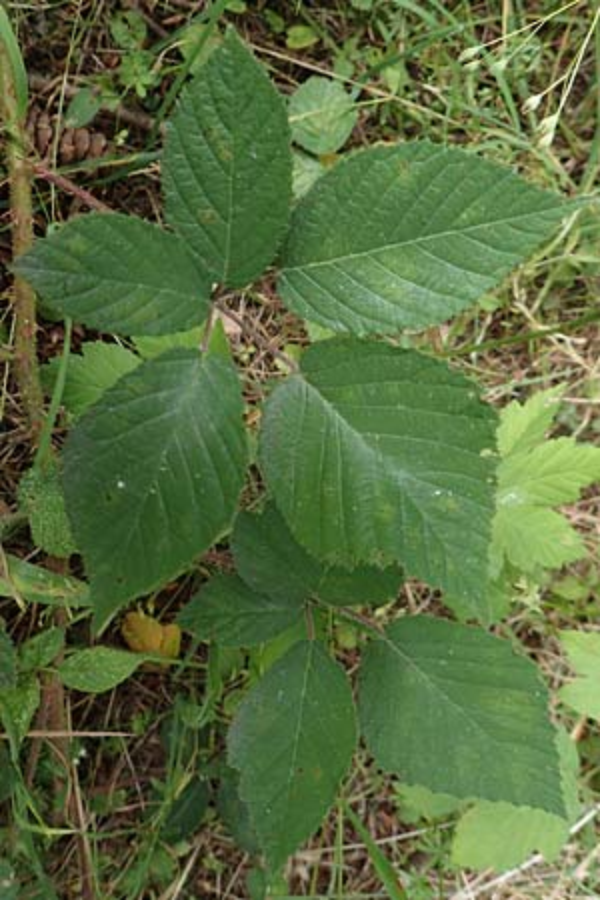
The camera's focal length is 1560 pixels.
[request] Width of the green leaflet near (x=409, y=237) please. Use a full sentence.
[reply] The real-world width of the green leaflet near (x=409, y=237) is close to 5.0 cm.
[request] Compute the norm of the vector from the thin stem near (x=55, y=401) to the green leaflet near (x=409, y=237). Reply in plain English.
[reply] Straight-line distance, the thin stem near (x=55, y=401) to the green leaflet near (x=409, y=237): 13.5 cm.
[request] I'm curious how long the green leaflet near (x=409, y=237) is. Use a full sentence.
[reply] Taking its longest dimension, the green leaflet near (x=409, y=237) measures about 8.0 cm.
